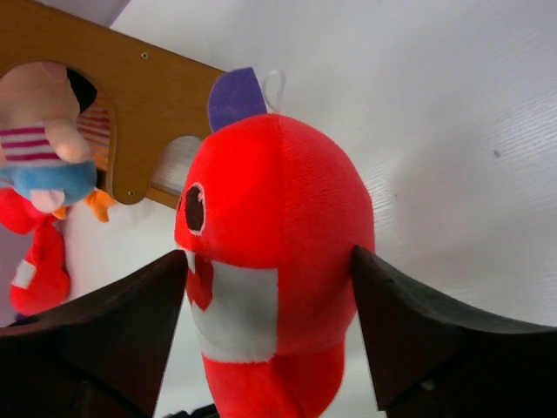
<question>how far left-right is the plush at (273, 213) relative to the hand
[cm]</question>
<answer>right 0.3</answer>
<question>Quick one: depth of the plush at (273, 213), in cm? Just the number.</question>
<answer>12.2</answer>
